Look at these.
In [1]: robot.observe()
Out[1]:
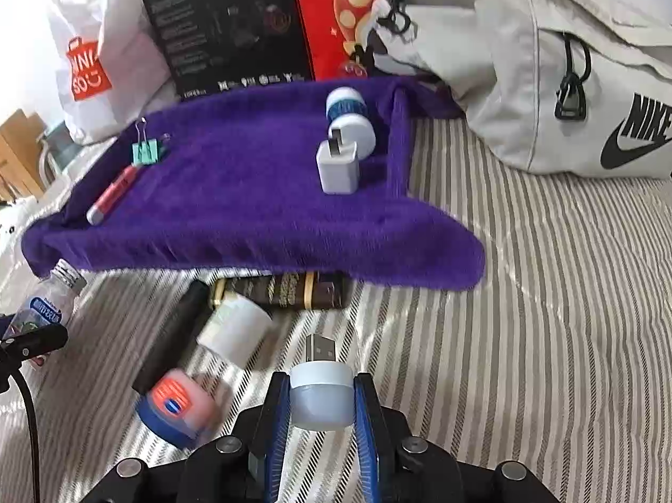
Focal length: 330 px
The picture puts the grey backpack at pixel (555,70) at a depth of 5.4 inches.
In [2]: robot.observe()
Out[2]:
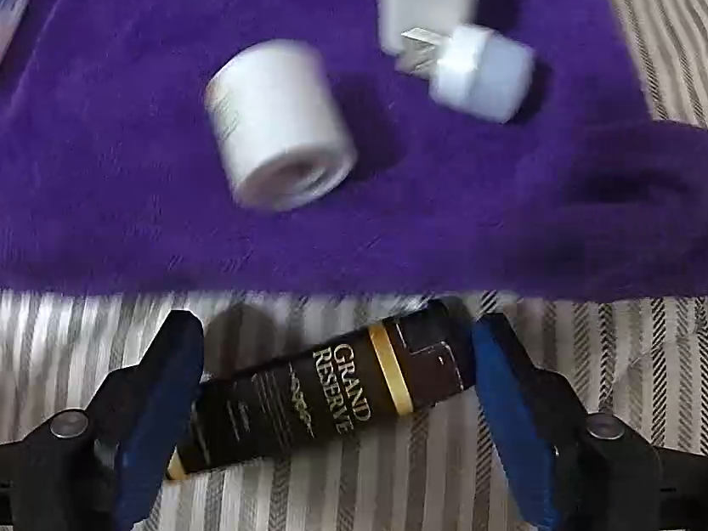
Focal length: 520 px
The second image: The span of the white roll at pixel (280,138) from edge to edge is 1.2 inches.
